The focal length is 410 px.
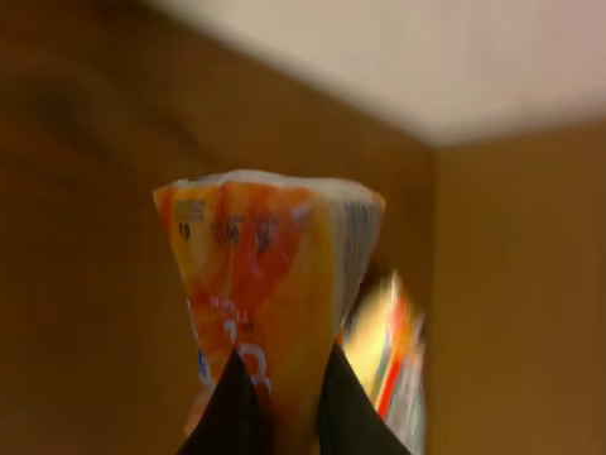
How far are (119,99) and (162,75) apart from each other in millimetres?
34

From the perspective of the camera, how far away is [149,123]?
24.8 centimetres

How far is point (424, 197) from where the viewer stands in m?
0.509

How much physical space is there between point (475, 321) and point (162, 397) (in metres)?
0.380

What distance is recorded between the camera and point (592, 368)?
42.8cm

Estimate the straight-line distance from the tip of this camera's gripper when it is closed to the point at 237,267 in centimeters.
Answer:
3.0

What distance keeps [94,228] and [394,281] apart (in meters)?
0.231

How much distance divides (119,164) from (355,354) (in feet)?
0.788

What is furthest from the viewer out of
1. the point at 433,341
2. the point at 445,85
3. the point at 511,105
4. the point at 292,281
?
the point at 433,341

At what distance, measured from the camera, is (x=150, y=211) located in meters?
0.249

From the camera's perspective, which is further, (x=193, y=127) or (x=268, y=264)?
(x=193, y=127)

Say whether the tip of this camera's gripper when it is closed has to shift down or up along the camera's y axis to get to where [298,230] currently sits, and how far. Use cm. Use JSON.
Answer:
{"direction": "up", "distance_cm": 3.4}

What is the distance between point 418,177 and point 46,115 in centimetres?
39.7

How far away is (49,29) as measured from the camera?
0.675ft

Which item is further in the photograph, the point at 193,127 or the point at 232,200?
the point at 193,127

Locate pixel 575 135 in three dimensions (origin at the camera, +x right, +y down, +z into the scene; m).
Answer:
(0.282, -0.095, 0.442)

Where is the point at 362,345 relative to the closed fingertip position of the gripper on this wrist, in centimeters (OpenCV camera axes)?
(5.7, 6.5, 25.6)

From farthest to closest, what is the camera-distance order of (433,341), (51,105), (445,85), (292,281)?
(433,341)
(445,85)
(51,105)
(292,281)

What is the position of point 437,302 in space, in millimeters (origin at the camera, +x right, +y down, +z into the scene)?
(167, 94, 525)

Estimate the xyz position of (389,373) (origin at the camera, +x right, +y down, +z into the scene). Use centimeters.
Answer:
(7.3, 12.4, 35.4)

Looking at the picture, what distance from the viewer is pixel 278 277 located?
0.252 feet

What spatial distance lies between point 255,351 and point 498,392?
49.3cm

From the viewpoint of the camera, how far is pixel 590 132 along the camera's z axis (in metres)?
0.433

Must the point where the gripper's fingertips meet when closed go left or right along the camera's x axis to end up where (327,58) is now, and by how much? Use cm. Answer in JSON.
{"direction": "right", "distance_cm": 2.6}

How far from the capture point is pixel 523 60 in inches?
14.04

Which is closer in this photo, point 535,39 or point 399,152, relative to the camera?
point 535,39

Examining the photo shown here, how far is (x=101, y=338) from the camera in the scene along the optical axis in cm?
22.6
